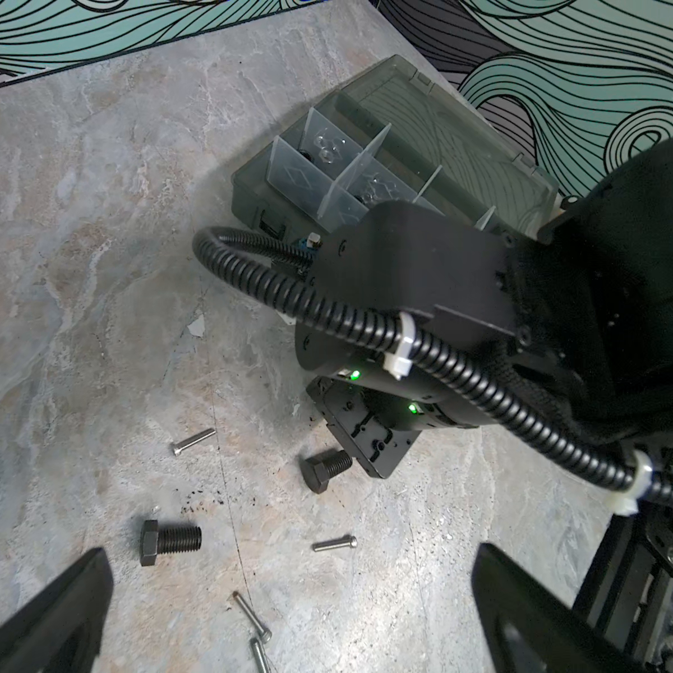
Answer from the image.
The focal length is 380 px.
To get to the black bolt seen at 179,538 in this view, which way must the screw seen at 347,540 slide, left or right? left
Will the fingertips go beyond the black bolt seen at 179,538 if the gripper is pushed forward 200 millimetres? Yes
